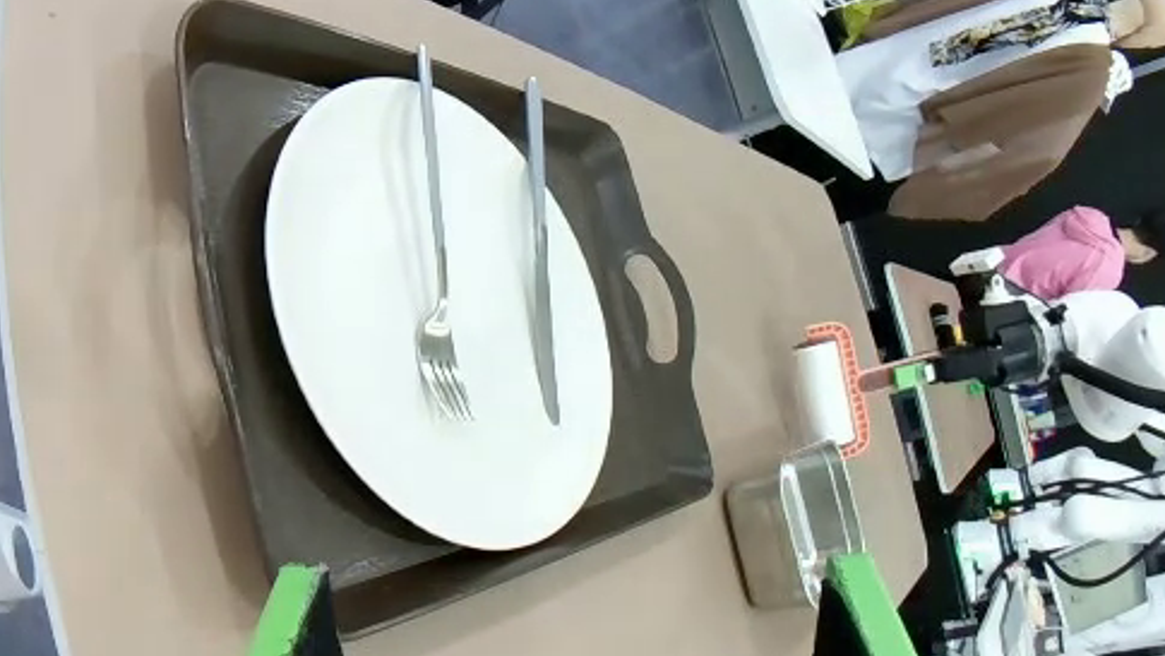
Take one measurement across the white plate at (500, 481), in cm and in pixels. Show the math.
True size ≈ 24.9 cm
Edge pixels: (328, 94), (549, 535)
Size in the image = √((549 - 328)² + (535 - 94)²) = 493 px
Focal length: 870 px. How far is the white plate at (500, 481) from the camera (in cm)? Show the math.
Distance = focal length × true size / size in the image = 870 × 24.9 / 493 = 43.9 cm
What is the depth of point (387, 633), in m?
0.375
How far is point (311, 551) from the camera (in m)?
0.355
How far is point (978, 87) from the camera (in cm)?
182.7
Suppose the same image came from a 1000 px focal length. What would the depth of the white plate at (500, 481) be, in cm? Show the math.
Distance = focal length × true size / size in the image = 1000 × 24.9 / 493 = 50.5 cm
